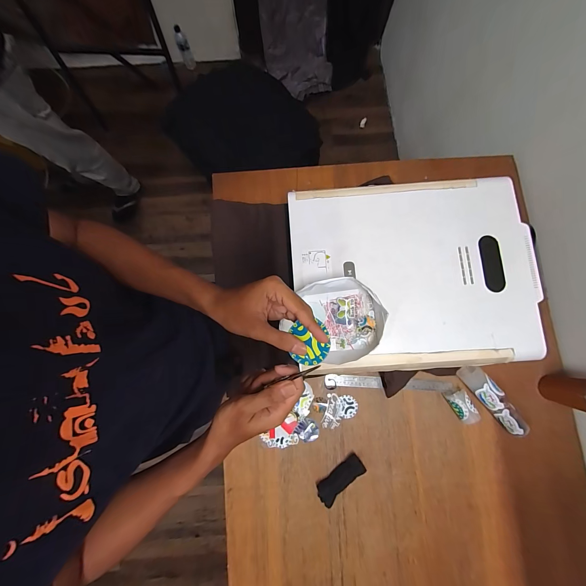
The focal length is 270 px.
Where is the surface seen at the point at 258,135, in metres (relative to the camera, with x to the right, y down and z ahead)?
(-0.181, -0.827, 1.429)

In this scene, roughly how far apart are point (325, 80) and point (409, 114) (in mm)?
566

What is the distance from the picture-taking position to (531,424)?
0.695 metres

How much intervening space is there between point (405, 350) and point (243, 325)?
38.3 centimetres

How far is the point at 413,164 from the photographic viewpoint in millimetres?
794

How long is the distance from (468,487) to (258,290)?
0.755 m

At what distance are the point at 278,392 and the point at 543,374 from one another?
0.802 m

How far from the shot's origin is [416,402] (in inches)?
27.57

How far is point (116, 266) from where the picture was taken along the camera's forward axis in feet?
1.180

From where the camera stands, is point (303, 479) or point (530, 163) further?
point (530, 163)

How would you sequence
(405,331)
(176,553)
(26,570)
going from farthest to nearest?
(176,553) > (405,331) > (26,570)

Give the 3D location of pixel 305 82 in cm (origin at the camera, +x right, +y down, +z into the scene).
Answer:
(8.1, -134.2, 174.0)

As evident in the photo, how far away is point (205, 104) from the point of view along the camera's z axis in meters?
1.384

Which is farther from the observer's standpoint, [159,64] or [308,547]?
[159,64]

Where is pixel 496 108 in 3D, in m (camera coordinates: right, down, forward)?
(1.047, -0.947, 1.403)

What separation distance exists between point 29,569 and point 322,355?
0.952 ft

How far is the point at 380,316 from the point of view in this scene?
0.532m

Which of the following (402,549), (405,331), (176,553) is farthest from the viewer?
(176,553)

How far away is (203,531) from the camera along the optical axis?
1372 mm

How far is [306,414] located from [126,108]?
2.125 metres

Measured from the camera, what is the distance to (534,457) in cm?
66.6

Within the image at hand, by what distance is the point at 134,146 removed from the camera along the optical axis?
1.706 meters

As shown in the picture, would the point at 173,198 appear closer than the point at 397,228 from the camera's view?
No
